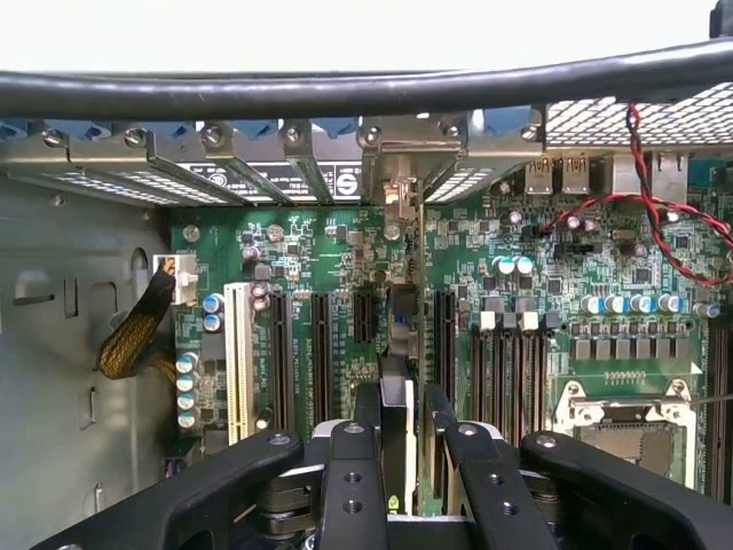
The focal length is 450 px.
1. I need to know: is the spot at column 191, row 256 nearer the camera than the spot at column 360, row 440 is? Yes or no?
No.
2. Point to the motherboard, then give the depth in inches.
column 538, row 262, 9 in
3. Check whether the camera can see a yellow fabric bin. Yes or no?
No.
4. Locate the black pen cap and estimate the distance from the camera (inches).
No black pen cap in view, so I can't say.
